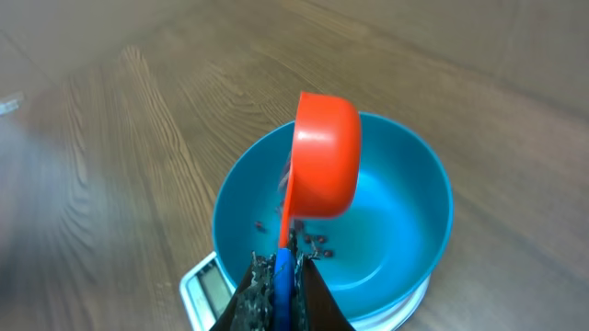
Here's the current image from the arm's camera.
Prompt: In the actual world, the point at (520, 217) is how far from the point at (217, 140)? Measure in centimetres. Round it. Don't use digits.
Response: thirty-seven centimetres

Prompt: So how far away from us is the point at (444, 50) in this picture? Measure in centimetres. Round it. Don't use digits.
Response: forty-four centimetres

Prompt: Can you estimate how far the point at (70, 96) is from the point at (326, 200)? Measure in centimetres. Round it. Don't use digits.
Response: seventy-nine centimetres

